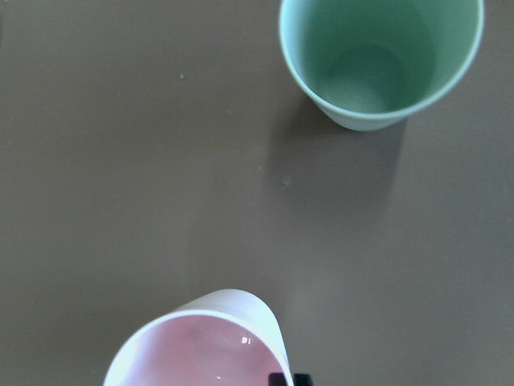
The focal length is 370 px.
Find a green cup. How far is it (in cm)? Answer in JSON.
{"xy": [373, 60], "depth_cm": 22.5}
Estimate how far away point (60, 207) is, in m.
0.273
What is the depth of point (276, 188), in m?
0.237
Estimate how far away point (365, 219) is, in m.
0.224
